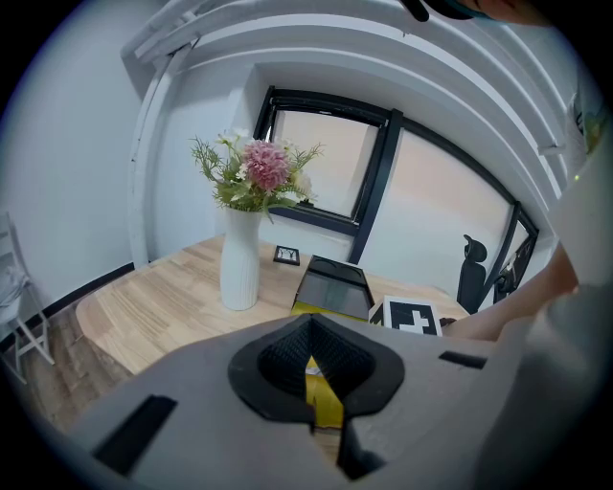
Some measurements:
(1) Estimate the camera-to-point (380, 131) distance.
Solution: About 78.7 cm
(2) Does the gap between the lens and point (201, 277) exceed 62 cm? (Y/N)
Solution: N
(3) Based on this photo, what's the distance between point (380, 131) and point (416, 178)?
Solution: About 42.8 cm
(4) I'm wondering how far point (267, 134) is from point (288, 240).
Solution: About 87.1 cm
